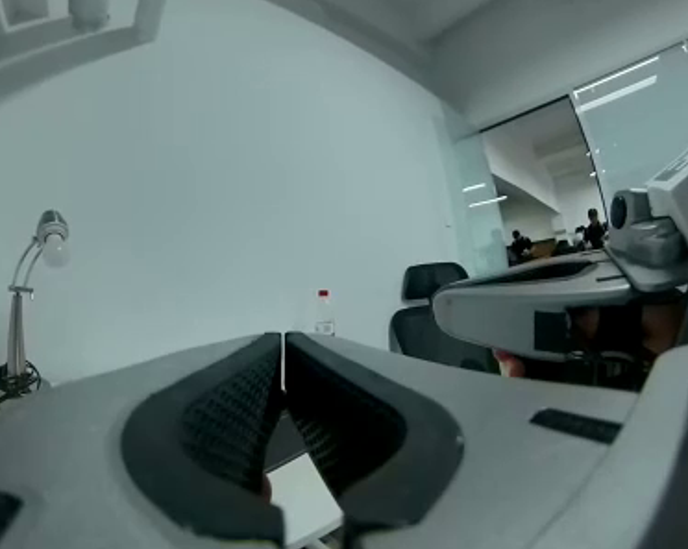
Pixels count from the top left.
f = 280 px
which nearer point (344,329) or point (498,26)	Point (344,329).
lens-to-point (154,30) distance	21.8 inches.
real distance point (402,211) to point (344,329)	27.6 inches.
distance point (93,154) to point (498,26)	137.0 inches.
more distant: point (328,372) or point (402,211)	Point (402,211).
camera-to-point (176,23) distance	25.2 inches.
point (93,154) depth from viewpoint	20.8 inches.
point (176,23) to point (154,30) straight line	6.2 inches.
